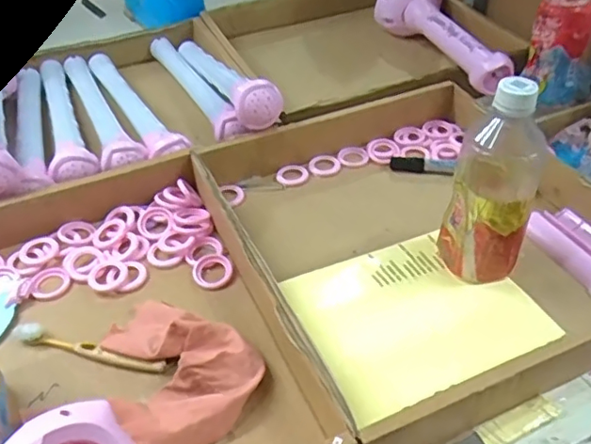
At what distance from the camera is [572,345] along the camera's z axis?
0.428m

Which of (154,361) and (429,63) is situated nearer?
(154,361)

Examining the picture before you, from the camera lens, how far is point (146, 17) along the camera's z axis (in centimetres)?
96.0

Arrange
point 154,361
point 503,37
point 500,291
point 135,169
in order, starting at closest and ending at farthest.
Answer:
point 154,361 → point 500,291 → point 135,169 → point 503,37

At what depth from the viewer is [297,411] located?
1.462 feet

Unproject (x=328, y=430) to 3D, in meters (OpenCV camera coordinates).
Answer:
(0.025, 0.154, 0.427)

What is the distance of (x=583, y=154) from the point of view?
0.659m

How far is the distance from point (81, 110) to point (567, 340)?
623 millimetres

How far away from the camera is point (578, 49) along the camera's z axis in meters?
0.649

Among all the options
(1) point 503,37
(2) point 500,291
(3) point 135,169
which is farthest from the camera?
(1) point 503,37

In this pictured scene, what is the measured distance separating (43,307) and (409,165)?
0.413 meters

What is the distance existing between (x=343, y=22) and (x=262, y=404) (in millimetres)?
683

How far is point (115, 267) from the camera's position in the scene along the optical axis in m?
0.554

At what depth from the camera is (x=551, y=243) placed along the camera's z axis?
575 millimetres

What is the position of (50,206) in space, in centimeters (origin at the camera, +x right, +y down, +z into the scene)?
(-25.1, -1.6, 59.0)

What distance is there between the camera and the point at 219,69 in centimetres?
75.1

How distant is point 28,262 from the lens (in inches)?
22.35

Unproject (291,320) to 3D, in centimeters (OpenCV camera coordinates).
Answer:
(-0.3, 7.7, 45.0)

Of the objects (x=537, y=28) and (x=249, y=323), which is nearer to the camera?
(x=249, y=323)

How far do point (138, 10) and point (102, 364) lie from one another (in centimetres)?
70.1

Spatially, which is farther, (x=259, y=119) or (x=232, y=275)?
(x=259, y=119)

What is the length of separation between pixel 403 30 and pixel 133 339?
0.625 m

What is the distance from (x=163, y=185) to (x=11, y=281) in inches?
6.96
